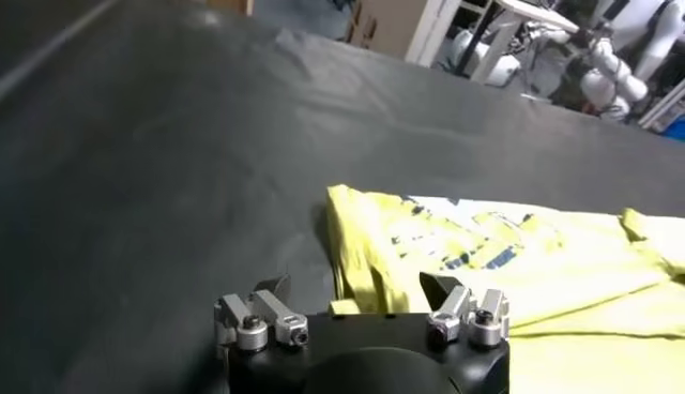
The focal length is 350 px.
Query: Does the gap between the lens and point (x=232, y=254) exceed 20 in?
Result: No.
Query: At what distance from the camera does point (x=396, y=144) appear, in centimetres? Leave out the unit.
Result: 40.3
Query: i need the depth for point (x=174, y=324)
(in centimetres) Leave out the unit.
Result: 20.5
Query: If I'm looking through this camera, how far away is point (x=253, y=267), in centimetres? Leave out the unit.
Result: 24.5
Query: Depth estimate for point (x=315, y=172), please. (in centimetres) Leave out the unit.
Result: 32.8
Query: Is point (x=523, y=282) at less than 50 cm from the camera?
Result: Yes.
